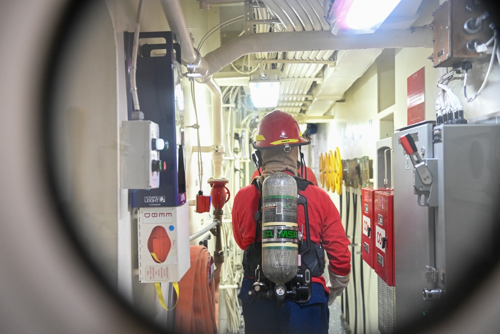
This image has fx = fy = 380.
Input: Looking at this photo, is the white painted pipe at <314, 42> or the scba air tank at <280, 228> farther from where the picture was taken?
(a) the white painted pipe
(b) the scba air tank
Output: a
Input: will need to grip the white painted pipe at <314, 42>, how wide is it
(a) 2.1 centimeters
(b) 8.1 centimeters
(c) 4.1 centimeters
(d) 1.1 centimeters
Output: b
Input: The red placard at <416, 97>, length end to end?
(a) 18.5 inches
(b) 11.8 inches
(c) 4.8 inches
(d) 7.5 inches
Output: b
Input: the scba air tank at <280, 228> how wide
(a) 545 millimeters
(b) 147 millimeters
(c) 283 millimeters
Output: b
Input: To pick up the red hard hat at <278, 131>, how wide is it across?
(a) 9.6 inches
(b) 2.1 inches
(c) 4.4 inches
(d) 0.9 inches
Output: a
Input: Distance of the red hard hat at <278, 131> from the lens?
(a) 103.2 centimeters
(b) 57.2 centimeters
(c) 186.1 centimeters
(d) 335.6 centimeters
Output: c
